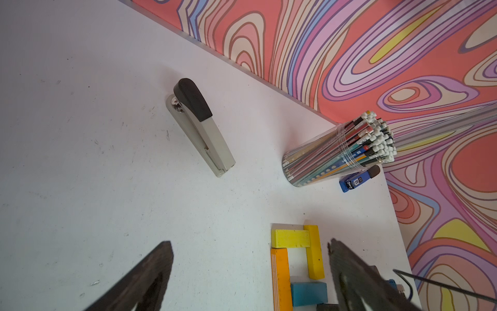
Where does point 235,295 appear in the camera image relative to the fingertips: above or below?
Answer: below
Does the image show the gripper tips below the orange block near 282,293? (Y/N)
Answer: N
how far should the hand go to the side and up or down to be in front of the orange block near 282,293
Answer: 0.052 m right, 0.227 m down
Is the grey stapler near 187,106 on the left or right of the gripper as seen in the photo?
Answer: left
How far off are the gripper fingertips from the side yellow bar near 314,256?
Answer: about 0.308 m
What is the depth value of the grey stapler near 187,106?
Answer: about 0.254 m
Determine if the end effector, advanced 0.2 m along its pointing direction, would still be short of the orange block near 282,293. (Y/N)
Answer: N
